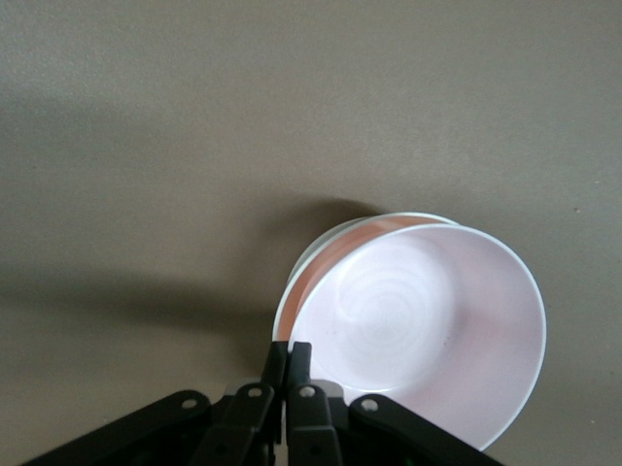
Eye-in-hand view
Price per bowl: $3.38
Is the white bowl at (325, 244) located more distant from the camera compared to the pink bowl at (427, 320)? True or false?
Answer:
false
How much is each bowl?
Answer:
$3.38
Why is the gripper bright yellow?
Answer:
It isn't; it's black.
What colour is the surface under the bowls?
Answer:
The surface is greyish-beige.
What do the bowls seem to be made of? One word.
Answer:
Plastic
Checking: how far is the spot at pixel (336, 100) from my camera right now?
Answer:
7.4 inches
